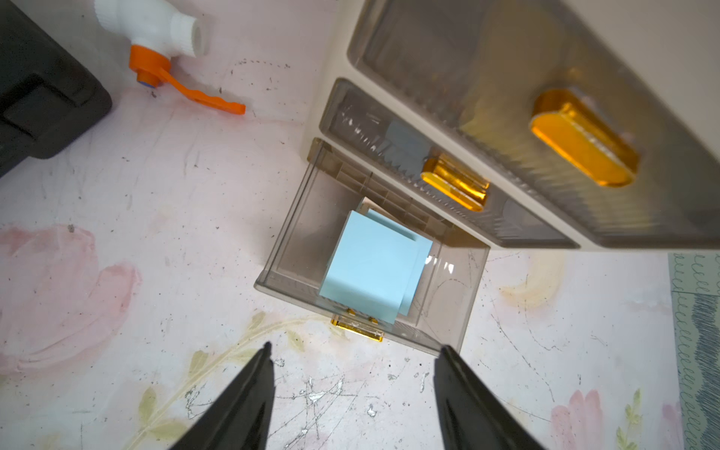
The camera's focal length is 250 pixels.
Distance from the fingertips to the light blue sticky note at (x=373, y=258): 14.2 cm.
Distance from the fingertips to the bottom drawer at (x=336, y=185): 20.6 cm.
